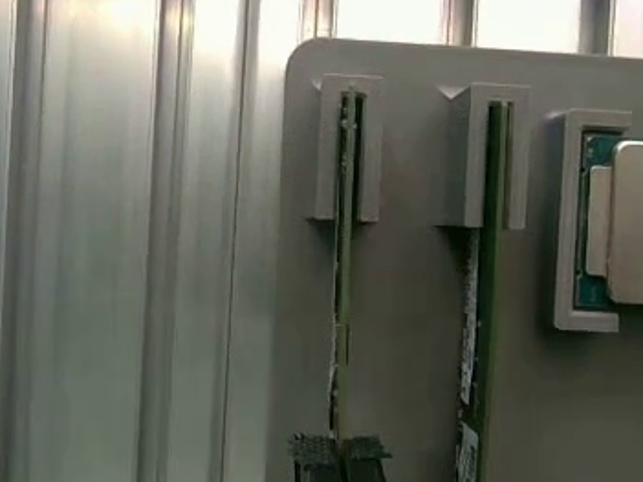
Distance to the surface at <284, 424> exceeds distance to the surface at <325, 462> by how much?
A) 0.092 m
B) 0.063 m
Answer: B
Camera-to-surface at <237, 473> range?
A) 0.204 m
B) 0.352 m
Answer: A
Given 0.5 m, is the surface at <568, 123> nearer the camera than that?
A) No
B) Yes
Answer: B
Looking at this photo, what's the depth of the surface at <273, 211>?
A) 0.203 m
B) 0.142 m
Answer: A
Need depth of the surface at <198, 189> from the camera.
A) 0.364 m
B) 0.202 m
Answer: B
